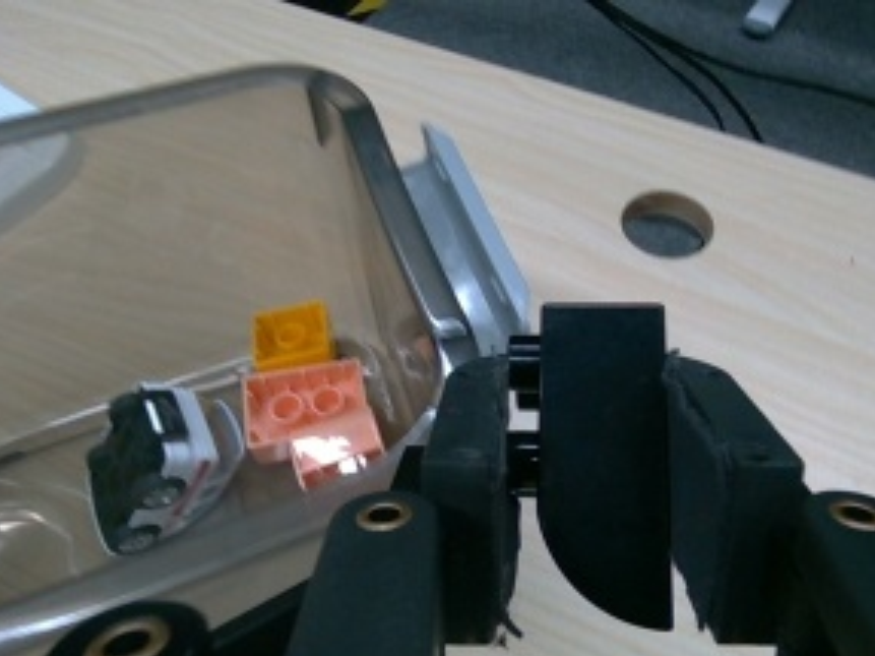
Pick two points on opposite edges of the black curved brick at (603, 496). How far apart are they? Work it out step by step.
Real span ≈ 4.7 cm
Edge pixels: (600, 302), (606, 610)
Span in the image = √((606 - 600)² + (610 - 302)²) = 308 px
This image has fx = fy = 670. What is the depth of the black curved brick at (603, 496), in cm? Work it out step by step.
Distance from the camera = focal length · real span / span in the image = 670 · 4.7 / 308 = 10.2 cm
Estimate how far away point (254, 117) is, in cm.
22.4
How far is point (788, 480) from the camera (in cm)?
7.3
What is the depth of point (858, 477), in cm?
28.2
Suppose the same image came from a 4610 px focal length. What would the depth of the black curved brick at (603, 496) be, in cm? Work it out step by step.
Distance from the camera = focal length · real span / span in the image = 4610 · 4.7 / 308 = 70.3 cm
